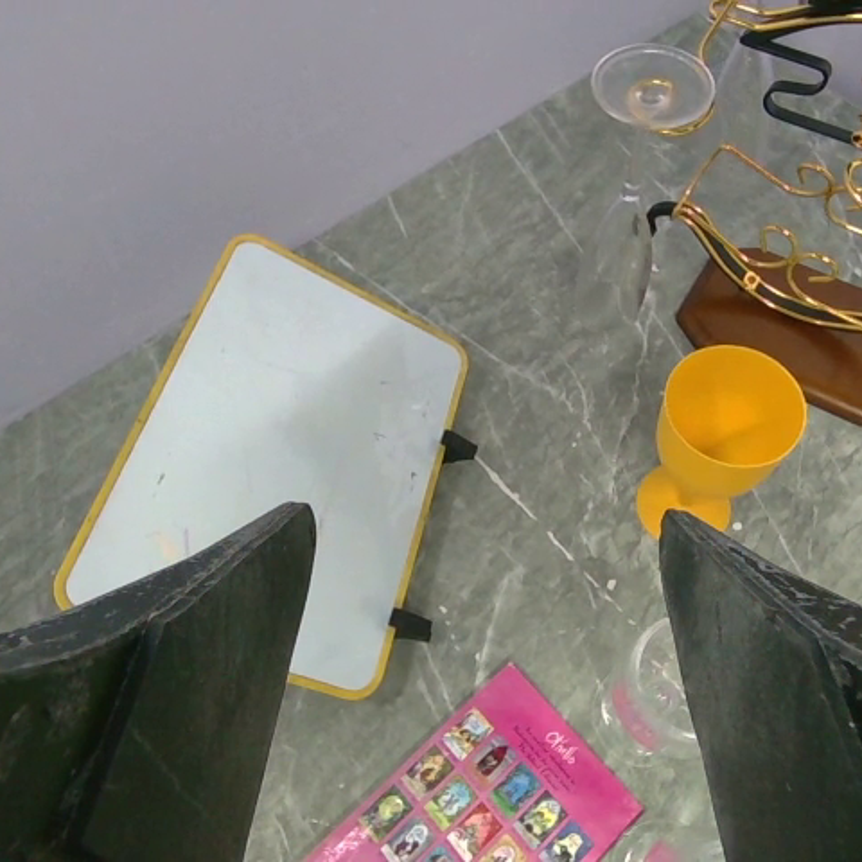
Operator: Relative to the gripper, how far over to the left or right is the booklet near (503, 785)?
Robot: 0.6 cm right to line up with the booklet near (503, 785).
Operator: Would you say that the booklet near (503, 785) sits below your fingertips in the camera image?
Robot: Yes.
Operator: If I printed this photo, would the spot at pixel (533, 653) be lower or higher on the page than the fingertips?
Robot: The spot at pixel (533, 653) is lower in the photo.
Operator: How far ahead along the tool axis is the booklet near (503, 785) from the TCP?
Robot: It's 4.1 cm.
